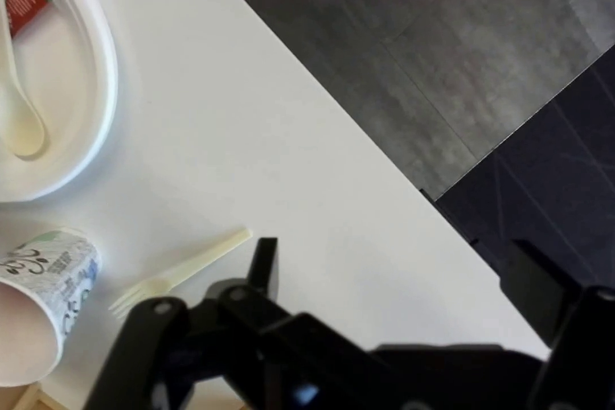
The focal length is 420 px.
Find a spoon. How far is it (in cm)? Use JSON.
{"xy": [20, 127], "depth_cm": 34.0}
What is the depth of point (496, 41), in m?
1.171
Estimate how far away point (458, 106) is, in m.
1.233
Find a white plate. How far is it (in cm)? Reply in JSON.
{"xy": [63, 46], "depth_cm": 32.7}
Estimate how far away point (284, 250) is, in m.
0.403
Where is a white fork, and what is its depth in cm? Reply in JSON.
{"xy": [151, 288], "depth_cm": 40.6}
